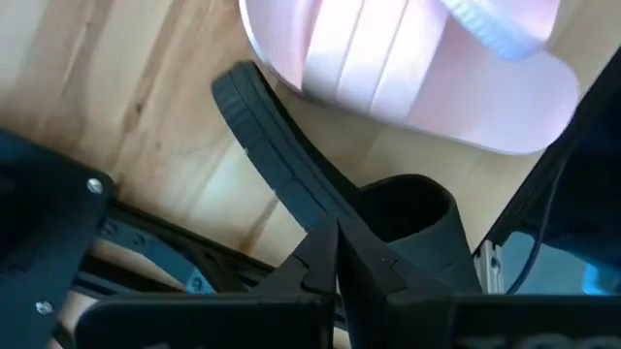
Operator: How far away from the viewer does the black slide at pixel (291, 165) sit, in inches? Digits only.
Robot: 6.5
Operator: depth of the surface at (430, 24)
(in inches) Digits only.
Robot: 6.9
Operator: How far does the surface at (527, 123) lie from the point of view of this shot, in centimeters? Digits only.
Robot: 25.0
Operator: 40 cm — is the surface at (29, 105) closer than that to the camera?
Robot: yes
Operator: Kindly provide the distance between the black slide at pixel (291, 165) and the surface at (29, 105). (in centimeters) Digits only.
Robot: 19.8
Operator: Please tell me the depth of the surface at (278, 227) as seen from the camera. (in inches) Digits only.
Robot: 10.6
